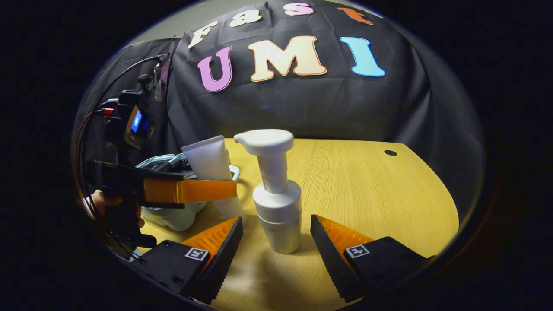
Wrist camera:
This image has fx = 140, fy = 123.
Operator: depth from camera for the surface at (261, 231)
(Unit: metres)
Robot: 0.226 metres
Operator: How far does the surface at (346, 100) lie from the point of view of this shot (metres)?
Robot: 0.531 metres
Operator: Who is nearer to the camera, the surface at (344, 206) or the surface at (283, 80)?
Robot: the surface at (344, 206)
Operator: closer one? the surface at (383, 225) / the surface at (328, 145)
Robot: the surface at (383, 225)
